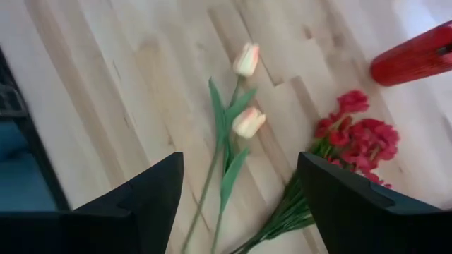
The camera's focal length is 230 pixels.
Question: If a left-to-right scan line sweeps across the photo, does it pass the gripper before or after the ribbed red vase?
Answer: before

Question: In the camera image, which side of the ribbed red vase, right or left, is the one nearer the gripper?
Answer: left

